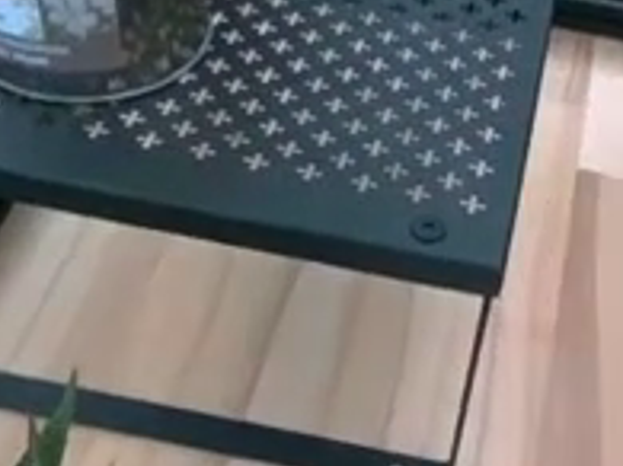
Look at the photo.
pixel (241, 4) depth estimate: 37 cm.
estimated depth of pixel (308, 110): 33 cm.
pixel (333, 78) observed depth: 34 cm.
pixel (276, 368) camera range: 43 cm.
pixel (455, 84) ↔ pixel (241, 4) distance: 8 cm.
closer to camera (pixel (206, 103) vs pixel (602, 253)): Pixel (206, 103).
pixel (455, 84) range from camera: 34 cm.
